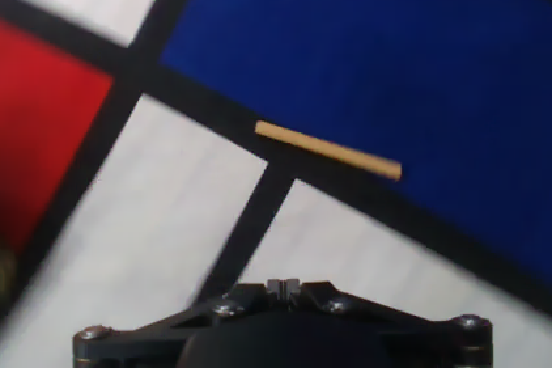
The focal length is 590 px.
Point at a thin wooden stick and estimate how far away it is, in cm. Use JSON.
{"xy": [359, 159], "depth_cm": 39.6}
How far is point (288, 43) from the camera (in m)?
0.402
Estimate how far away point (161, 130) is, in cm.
40.0
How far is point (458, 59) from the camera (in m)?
0.401
